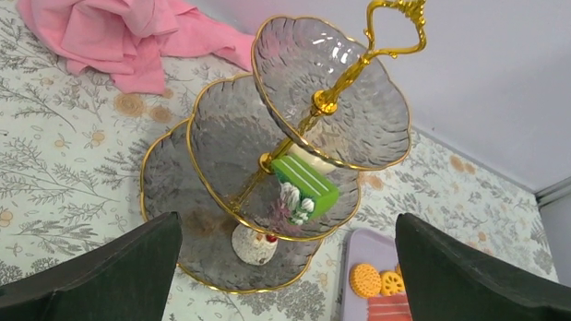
Could the fingertips reach the green cake at pixel (x=308, y=191) by traveling at most 52 centimeters in a straight line? Return a boolean.
=> True
Which way must the bottom tier at pixel (x=174, y=191) move to be centred horizontally in the photo, right or left?
=> right
